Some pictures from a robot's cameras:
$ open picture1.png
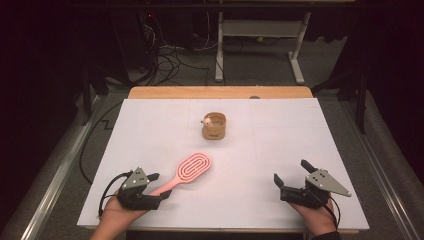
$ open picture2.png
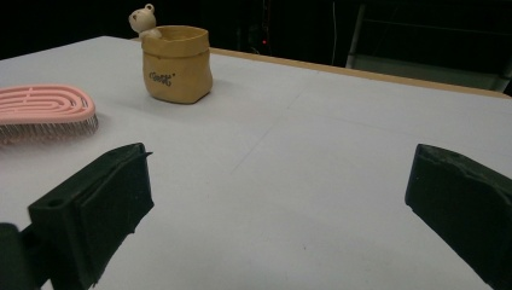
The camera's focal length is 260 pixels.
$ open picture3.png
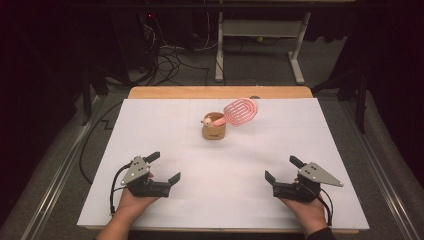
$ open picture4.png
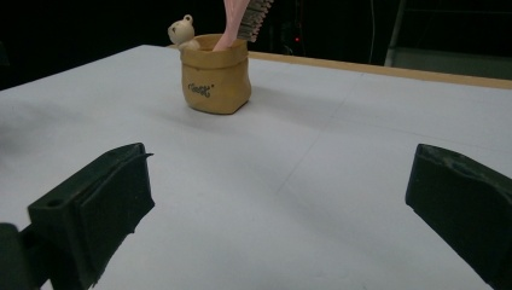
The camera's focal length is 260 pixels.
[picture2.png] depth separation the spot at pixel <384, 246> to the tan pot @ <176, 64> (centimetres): 13
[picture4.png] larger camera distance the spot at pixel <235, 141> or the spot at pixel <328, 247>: spot at pixel <235, 141>
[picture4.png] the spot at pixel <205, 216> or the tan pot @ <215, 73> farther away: tan pot @ <215, 73>
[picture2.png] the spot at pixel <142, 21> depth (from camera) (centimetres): 28
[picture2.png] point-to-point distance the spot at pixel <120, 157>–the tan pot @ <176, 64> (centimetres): 24
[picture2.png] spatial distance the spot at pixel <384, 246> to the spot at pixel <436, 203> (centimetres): 10
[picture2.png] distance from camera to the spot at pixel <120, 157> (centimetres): 7
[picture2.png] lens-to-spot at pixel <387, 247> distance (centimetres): 16
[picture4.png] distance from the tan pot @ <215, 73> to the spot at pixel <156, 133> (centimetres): 9
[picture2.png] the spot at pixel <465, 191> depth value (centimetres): 7
